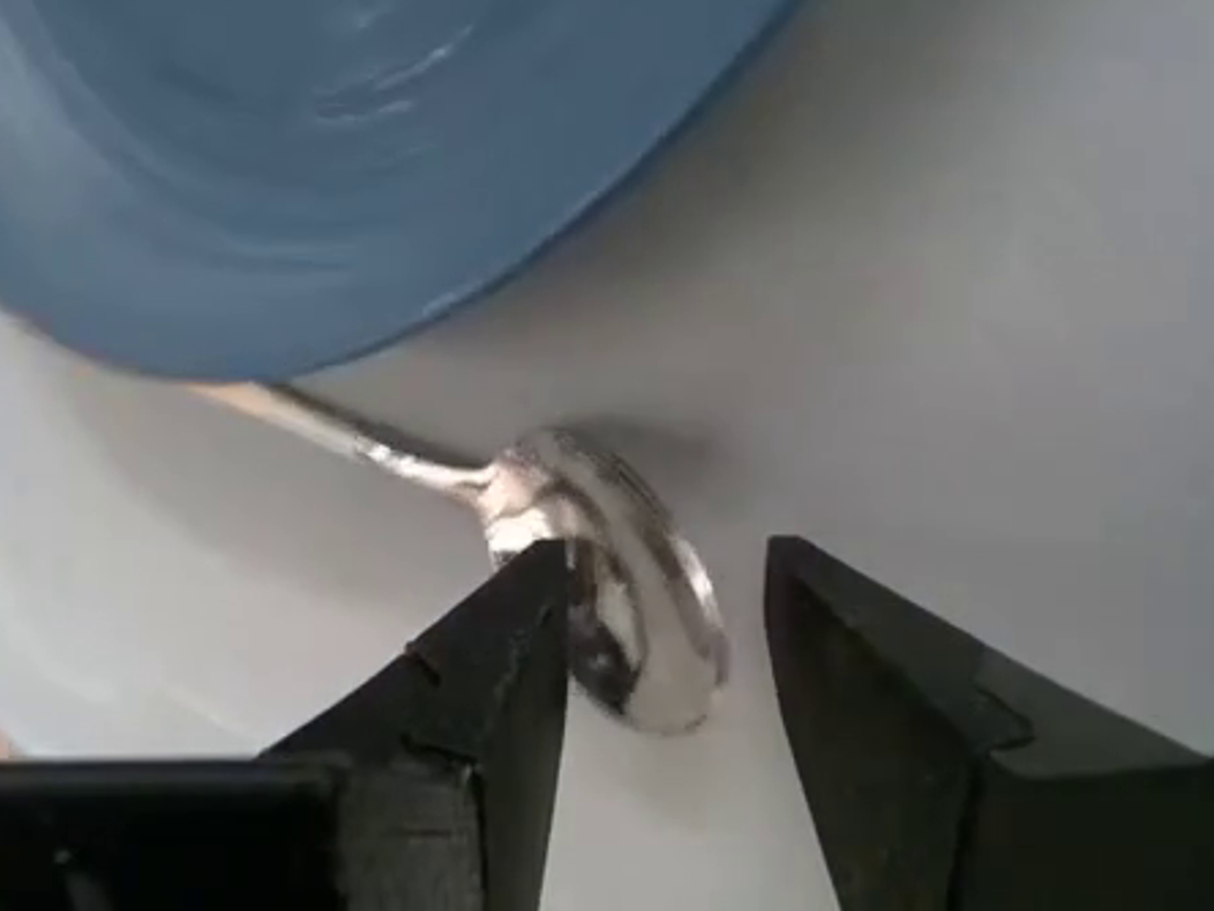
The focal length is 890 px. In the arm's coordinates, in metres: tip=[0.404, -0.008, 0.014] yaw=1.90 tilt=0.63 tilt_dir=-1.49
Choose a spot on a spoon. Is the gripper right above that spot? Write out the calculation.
Spoon: at (555, 489)
Spot straight below the gripper: (745, 528)
Gap right in the picture ≈ -0.026 m
Gap up in the picture ≈ 0.004 m
Picture right, in the arm's axes = (cos(yaw), sin(yaw)) = (cos(1.90), sin(1.90)) = (-0.323, 0.946)
Picture up, in the arm's axes = (-sin(yaw), cos(yaw)) = (-0.946, -0.323)
Move = gap right × picture right + gap up × picture up = -0.026 × (-0.323, 0.946) + 0.004 × (-0.946, -0.323) = (0.005, -0.026) m
New position = tip + move = (0.404, -0.008) + (0.005, -0.026) = (0.409, -0.034) m
Distance to move = √(0.005² + (-0.026)²) = 0.026 m
Lined up (within 0.02 m)? 0.026 ≥ 0.02, so no
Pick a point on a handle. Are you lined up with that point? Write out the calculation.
Handle: at (276, 405)
Spot straight below the gripper: (745, 528)
Gap right in the picture ≈ -0.092 m
Gap up in the picture ≈ 0.008 m
Picture right, in the arm's axes = (cos(yaw), sin(yaw)) = (cos(1.90), sin(1.90)) = (-0.323, 0.946)
Picture up, in the arm's axes = (-sin(yaw), cos(yaw)) = (-0.946, -0.323)
Move = gap right × picture right + gap up × picture up = -0.092 × (-0.323, 0.946) + 0.008 × (-0.946, -0.323) = (0.022, -0.090) m
New position = tip + move = (0.404, -0.008) + (0.022, -0.090) = (0.426, -0.098) m
Distance to move = √(0.022² + (-0.090)²) = 0.093 m
Lined up (within 0.02 m)? 0.093 ≥ 0.02, so no
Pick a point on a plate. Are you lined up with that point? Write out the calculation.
Plate: at (238, 143)
Spot straight below the gripper: (745, 528)
Gap right in the picture ≈ -0.090 m
Gap up in the picture ≈ 0.055 m
Picture right, in the arm's axes = (cos(yaw), sin(yaw)) = (cos(1.90), sin(1.90)) = (-0.323, 0.946)
Picture up, in the arm's axes = (-sin(yaw), cos(yaw)) = (-0.946, -0.323)
Move = gap right × picture right + gap up × picture up = -0.090 × (-0.323, 0.946) + 0.055 × (-0.946, -0.323) = (-0.023, -0.103) m
New position = tip + move = (0.404, -0.008) + (-0.023, -0.103) = (0.381, -0.111) m
Distance to move = √((-0.023)² + (-0.103)²) = 0.106 m
Lined up (within 0.02 m)? 0.106 ≥ 0.02, so no
